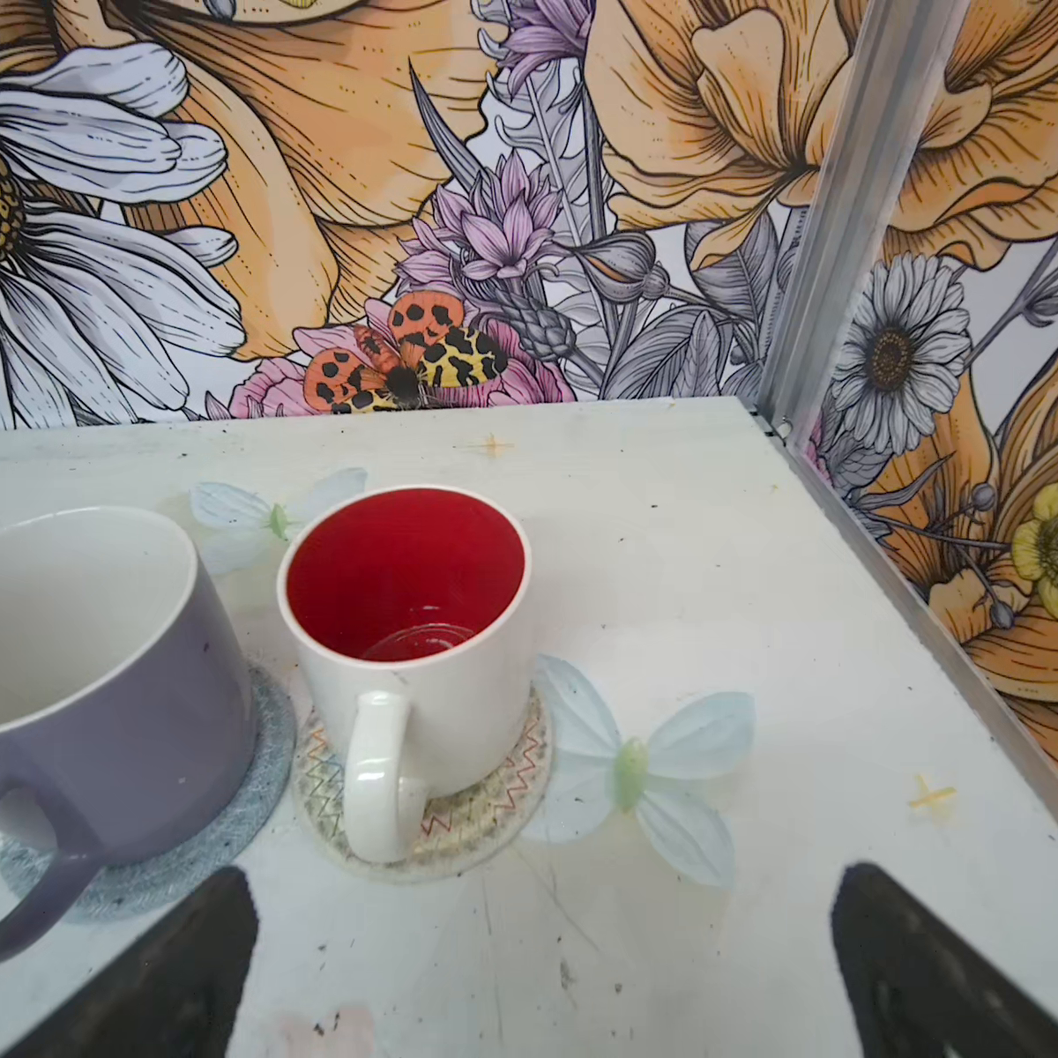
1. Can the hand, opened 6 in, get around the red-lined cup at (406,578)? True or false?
true
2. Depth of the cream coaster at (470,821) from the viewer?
about 8.8 in
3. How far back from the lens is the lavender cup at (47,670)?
about 8.6 in
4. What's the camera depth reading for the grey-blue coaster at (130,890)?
about 8.0 in
